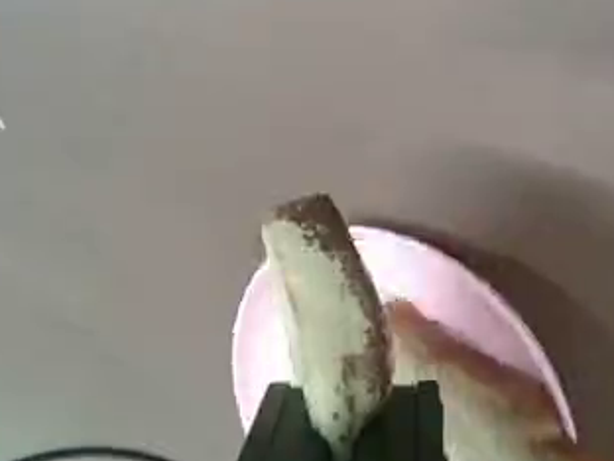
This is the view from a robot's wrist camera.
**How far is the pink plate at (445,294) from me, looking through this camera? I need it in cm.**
Approximately 35.2 cm.

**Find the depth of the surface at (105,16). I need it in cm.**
47.4 cm or so.

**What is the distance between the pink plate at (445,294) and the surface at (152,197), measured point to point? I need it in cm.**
Somewhere around 21.6 cm.

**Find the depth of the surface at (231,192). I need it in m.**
It's about 0.442 m away.

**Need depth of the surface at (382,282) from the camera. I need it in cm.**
It's about 37.7 cm away.

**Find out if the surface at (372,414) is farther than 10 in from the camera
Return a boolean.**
false

